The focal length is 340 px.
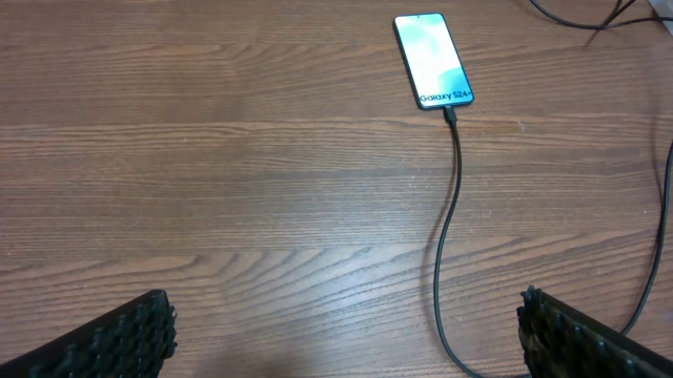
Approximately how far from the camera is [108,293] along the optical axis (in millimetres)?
338

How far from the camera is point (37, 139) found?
0.392 meters

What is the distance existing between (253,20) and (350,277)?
37.5 cm

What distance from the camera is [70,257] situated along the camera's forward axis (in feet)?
1.139

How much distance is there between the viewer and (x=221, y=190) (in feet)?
1.259

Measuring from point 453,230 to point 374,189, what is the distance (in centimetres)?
10.0

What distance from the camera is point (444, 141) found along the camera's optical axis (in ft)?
1.399

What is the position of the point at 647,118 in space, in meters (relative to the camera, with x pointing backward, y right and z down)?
(-0.464, 0.425, -0.099)

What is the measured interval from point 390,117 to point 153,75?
0.308m

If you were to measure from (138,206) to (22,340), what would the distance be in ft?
0.510

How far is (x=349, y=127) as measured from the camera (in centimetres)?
42.4

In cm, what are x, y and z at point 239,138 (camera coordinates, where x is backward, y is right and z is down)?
(-40.9, -11.7, -6.2)

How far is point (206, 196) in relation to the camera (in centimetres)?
38.0

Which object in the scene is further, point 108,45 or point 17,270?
point 108,45

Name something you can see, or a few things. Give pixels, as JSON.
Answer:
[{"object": "long thin black charger cable", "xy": [461, 167]}]

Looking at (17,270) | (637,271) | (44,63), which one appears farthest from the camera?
(44,63)

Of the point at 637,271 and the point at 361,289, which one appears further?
the point at 637,271

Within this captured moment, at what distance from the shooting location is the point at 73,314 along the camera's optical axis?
0.329 metres
